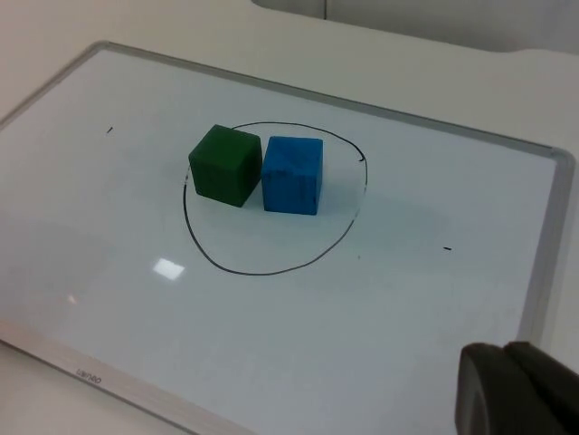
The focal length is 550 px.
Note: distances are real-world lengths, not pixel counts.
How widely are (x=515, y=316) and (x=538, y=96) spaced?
0.308 meters

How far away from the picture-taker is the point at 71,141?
1.955ft

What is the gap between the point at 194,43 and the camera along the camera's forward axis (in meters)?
0.724

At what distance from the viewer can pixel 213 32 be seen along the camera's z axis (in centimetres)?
74.2

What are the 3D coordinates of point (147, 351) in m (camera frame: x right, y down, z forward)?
(-0.108, 0.090, 0.422)

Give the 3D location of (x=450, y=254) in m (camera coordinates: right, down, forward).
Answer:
(0.139, 0.018, 0.474)

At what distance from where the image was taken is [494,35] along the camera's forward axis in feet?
2.386

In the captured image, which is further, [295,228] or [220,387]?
[295,228]

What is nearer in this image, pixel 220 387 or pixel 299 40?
pixel 220 387

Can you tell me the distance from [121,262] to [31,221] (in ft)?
0.355

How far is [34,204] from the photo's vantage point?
53.4 cm

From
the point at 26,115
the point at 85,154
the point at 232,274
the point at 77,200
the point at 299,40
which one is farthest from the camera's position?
the point at 299,40

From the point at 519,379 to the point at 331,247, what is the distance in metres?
0.384

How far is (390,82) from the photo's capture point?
65.1 cm

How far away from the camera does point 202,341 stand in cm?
42.5

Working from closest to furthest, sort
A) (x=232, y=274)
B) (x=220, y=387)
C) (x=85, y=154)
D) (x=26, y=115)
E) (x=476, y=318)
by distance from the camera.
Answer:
(x=220, y=387)
(x=476, y=318)
(x=232, y=274)
(x=85, y=154)
(x=26, y=115)

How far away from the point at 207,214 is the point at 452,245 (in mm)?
223

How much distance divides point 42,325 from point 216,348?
144 millimetres

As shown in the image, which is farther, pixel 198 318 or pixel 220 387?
pixel 198 318

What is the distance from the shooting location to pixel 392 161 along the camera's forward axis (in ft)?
1.820

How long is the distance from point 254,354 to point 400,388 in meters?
0.109

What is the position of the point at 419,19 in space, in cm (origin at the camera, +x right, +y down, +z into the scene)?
(17.7, -28.9, 75.3)

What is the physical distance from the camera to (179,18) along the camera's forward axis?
30.31 inches
